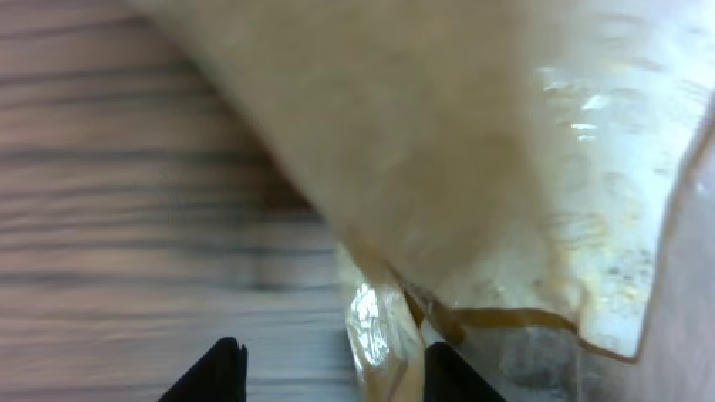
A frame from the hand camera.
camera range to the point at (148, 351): 11.7 centimeters
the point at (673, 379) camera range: 11.9 centimeters
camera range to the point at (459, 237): 10.6 centimeters
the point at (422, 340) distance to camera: 11.2 centimeters
